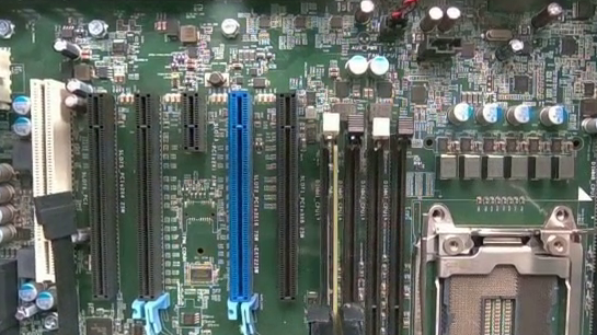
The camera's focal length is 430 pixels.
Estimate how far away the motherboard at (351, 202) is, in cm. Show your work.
Real span ≈ 26.4 cm
Edge pixels: (11, 217), (595, 192)
Apparent span = √((595 - 11)² + (217 - 192)²) = 585 px
Depth = focal length × real span / apparent span = 430 × 26.4 / 585 = 19.4 cm
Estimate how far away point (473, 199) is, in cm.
19.3
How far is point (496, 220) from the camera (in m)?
0.19
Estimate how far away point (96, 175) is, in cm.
18.5
